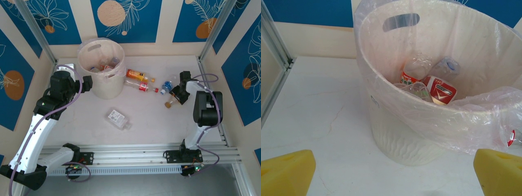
Q: Tell me if the tool tip is pointed at the liner bag seen at (493, 102) with no more than 4.7 centimetres of miss. Format: JSON
A: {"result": false}
Q: What's the approach distance from the fingertips to the liner bag seen at (493, 102) (centimetres)? Format: JSON
A: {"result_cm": 8.5}
